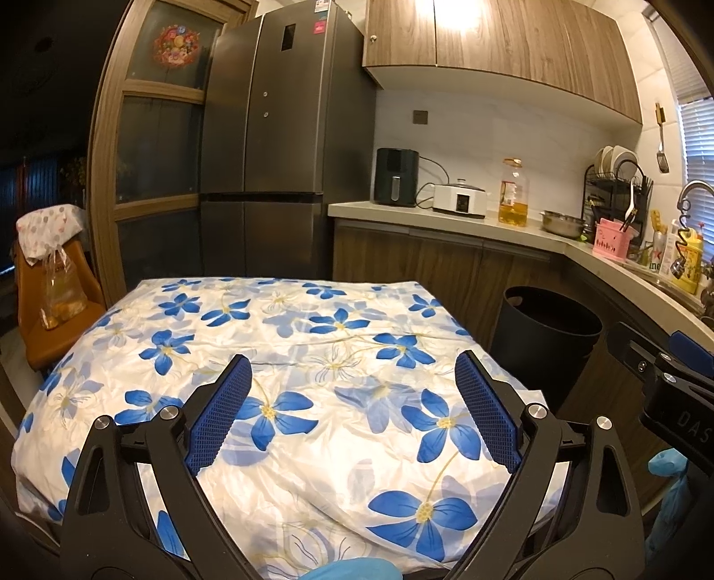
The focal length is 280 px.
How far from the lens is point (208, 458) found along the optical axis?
0.209 feet

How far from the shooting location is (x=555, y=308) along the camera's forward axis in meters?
0.495

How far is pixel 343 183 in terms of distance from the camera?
1207 mm

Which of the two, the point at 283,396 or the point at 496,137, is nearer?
the point at 283,396

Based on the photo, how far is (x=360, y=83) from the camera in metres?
1.124

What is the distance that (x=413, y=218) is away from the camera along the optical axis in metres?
1.007

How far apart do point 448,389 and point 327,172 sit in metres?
0.963

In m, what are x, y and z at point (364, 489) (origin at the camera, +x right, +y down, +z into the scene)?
(0.010, 0.192, 0.202)

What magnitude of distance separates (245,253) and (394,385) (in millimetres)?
1068

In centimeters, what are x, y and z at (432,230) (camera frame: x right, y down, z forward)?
(30.0, -20.9, 100.7)

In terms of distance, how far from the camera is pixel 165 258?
1.169 meters

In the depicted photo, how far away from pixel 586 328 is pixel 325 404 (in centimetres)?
53.0

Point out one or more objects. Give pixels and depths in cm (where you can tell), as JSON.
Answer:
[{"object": "dark fridge", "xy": [268, 147], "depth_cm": 98.7}, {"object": "orange chair", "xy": [46, 345]}, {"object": "black round trash bin", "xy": [547, 339], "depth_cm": 34.5}]

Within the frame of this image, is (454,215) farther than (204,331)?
Yes

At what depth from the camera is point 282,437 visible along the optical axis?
240mm

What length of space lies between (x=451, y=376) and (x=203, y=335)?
0.380m

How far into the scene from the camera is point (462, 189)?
1122mm

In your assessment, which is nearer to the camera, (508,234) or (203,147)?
(508,234)
